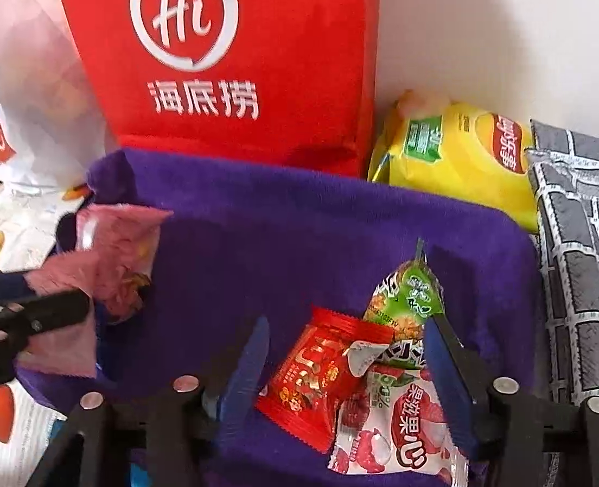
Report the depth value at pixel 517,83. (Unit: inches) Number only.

8.9

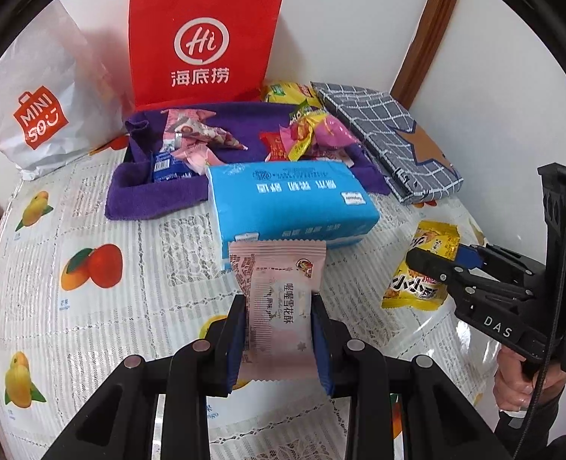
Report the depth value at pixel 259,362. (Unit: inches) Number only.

3.9

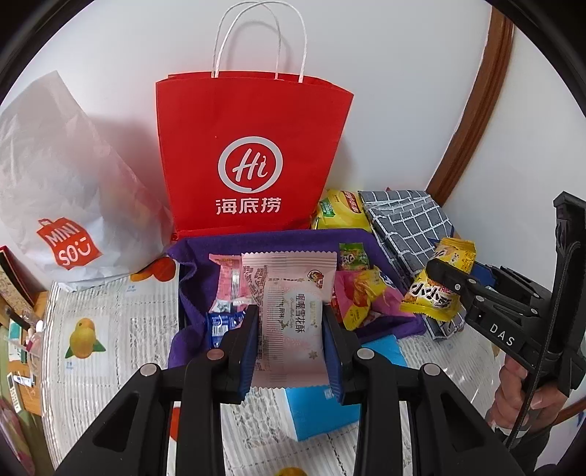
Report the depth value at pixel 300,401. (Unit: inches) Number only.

7.3

